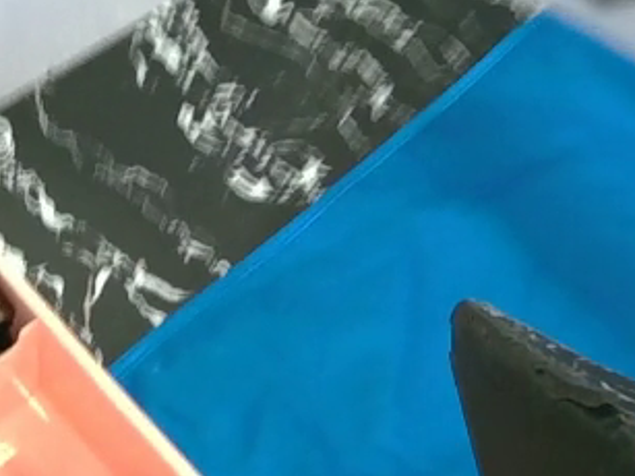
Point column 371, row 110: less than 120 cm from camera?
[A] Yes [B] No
[A] Yes
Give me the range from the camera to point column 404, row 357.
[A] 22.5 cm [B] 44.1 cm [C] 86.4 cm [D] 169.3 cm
[B] 44.1 cm
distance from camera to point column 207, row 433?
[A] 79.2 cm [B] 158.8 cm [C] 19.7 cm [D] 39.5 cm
[D] 39.5 cm
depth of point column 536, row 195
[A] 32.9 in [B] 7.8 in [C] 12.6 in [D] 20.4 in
[D] 20.4 in
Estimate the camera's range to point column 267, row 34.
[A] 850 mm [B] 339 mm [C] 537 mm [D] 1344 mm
[C] 537 mm
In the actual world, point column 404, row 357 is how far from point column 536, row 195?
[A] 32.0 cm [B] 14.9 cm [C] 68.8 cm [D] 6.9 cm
[B] 14.9 cm
